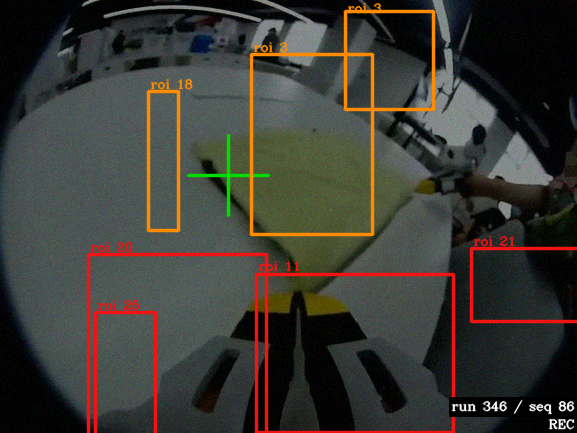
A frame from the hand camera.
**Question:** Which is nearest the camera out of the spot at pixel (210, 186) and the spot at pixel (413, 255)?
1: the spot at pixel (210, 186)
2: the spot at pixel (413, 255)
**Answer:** 1

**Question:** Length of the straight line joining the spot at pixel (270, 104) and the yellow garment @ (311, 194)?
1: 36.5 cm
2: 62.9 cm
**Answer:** 1

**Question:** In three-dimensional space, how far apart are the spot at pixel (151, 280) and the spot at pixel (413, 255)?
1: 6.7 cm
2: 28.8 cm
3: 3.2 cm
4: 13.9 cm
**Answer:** 2

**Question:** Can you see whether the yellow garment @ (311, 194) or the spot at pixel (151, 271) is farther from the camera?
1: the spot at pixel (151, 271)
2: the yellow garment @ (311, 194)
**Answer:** 2

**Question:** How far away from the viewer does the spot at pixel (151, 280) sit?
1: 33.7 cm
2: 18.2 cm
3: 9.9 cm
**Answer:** 3

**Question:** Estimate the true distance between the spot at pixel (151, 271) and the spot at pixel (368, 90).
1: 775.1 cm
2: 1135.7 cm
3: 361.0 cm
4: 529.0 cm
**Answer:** 4

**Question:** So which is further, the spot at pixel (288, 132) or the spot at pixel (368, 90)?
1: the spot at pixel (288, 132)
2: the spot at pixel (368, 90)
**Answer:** 2

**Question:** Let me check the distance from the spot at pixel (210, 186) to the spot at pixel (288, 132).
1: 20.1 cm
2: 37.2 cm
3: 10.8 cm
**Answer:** 1

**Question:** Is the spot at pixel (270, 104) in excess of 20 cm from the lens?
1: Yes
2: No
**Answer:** 1

